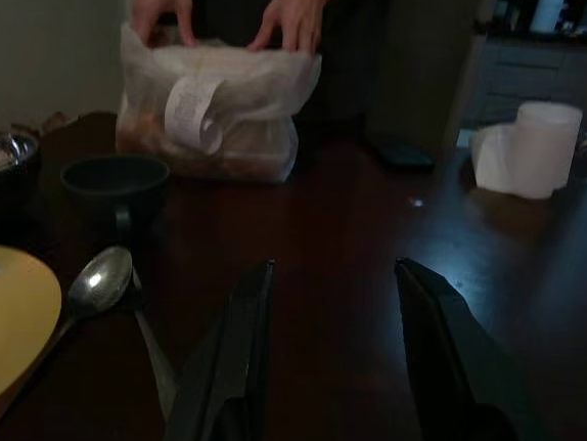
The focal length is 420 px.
Operator: Which is at less depth: the spot at pixel <391, 141> or the spot at pixel <55, 372>?
Robot: The spot at pixel <55, 372>.
Operator: Of the two, the spot at pixel <370, 190> and the spot at pixel <476, 245>, which one is farther back?
Robot: The spot at pixel <370, 190>.
Operator: If I'm looking through this camera, how far away is the spot at pixel <312, 55>?
Robot: 0.516 m.
Operator: In this picture, how far from the camera is the spot at pixel <538, 291>?
Robot: 0.377 m.
Operator: I'd like to know the distance between the spot at pixel <55, 372> and the spot at pixel <312, 55>.
Robot: 0.430 m.
